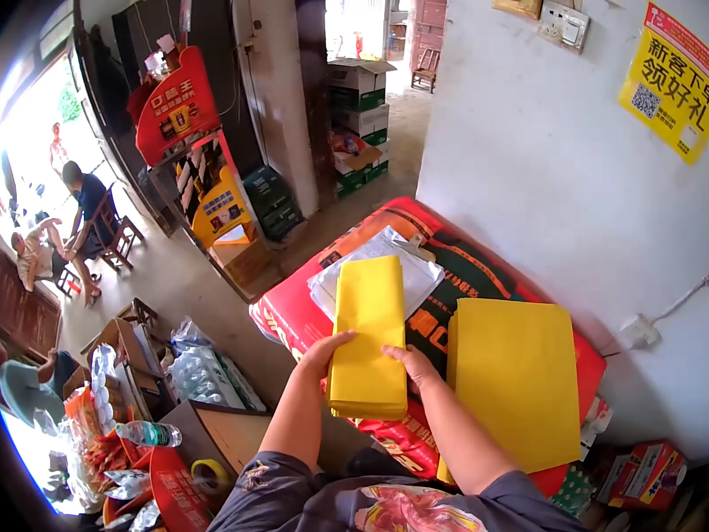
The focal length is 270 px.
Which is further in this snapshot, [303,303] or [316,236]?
[316,236]

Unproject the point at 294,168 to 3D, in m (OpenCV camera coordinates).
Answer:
(-0.371, -0.571, 1.530)

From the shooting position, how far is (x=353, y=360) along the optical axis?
1.649ft

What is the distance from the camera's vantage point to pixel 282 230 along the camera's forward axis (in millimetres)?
1793

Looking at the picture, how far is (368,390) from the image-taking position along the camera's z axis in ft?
1.489

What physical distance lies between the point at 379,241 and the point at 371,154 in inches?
42.74

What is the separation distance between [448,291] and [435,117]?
457mm

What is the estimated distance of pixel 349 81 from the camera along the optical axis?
4.517 feet

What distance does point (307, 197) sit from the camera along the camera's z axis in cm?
172.4

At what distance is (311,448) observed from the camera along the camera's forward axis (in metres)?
0.389

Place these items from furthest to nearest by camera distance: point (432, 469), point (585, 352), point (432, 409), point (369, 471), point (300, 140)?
point (300, 140), point (369, 471), point (585, 352), point (432, 469), point (432, 409)

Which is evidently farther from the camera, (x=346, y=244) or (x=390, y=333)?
(x=346, y=244)

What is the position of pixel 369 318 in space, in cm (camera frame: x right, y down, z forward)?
(3.0, 11.0, 56.4)

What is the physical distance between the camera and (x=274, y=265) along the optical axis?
4.999 ft

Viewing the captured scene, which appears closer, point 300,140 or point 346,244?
point 346,244

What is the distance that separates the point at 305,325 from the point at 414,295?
292 mm

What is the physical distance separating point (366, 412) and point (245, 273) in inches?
54.90

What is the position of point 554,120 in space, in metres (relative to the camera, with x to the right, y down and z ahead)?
(0.395, -0.297, 0.384)

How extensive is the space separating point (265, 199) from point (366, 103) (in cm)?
93.5

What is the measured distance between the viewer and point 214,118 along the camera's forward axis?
79.9 cm

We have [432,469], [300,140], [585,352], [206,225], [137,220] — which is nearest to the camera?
[432,469]

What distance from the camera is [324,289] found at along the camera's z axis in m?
0.701

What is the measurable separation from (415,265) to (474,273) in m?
0.170
